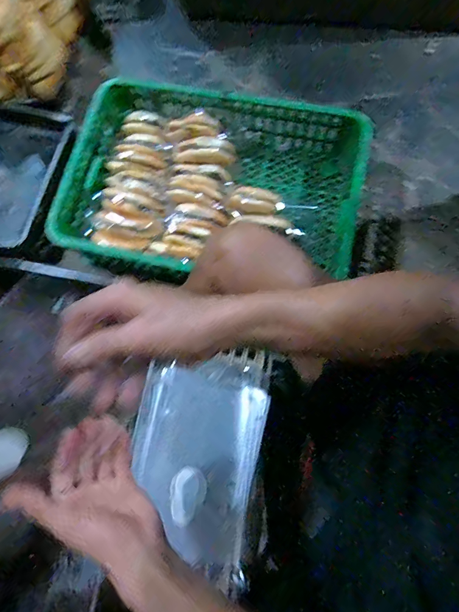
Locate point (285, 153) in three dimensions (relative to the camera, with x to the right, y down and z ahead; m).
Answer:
(0.135, -0.366, 0.866)

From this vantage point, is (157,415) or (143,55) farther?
(143,55)

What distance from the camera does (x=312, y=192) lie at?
891 millimetres

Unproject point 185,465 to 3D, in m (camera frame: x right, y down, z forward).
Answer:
(-0.058, 0.211, 0.477)

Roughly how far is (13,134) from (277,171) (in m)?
0.708

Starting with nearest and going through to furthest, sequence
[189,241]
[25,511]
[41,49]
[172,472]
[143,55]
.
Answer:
[25,511], [172,472], [189,241], [41,49], [143,55]

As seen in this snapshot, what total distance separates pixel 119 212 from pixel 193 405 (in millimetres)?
509

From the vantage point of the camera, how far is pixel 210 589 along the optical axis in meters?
0.299

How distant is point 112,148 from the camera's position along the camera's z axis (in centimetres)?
86.6

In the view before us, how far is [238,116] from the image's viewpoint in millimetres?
834

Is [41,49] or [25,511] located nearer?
[25,511]

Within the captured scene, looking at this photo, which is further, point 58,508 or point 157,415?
point 157,415

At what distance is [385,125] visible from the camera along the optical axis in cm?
79.2

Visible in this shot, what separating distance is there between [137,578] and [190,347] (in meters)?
0.187

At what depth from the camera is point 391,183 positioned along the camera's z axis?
2.887 feet

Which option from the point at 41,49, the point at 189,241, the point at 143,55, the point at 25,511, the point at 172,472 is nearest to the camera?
the point at 25,511

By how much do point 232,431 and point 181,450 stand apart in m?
0.074

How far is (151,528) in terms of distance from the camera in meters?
0.324

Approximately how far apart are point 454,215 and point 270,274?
2.140 ft

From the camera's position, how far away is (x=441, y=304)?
30.6 centimetres

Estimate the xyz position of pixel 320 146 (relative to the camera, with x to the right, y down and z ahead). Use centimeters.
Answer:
(21.0, -36.7, 83.3)

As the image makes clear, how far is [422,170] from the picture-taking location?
826mm

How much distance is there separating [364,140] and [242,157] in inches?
10.95
